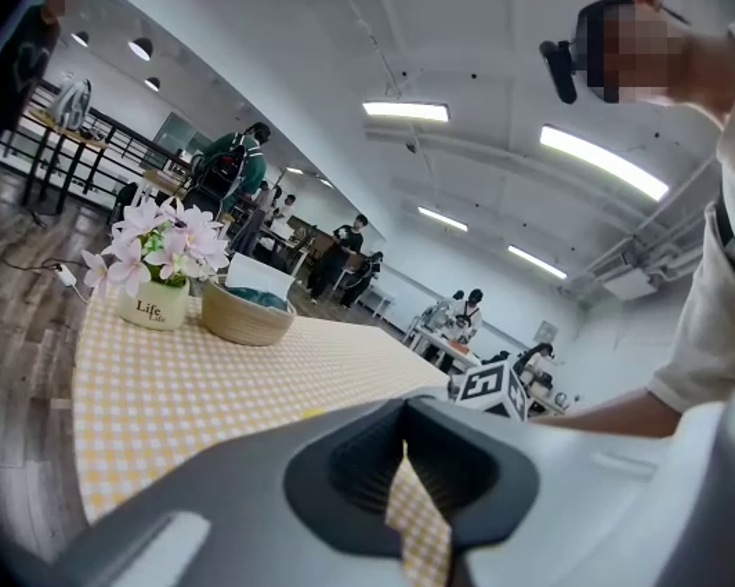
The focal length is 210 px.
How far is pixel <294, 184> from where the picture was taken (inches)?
~239.0 in
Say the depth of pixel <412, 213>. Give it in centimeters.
~537.5 cm
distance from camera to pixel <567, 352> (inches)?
~133.3 in
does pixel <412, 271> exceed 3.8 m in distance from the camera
Yes
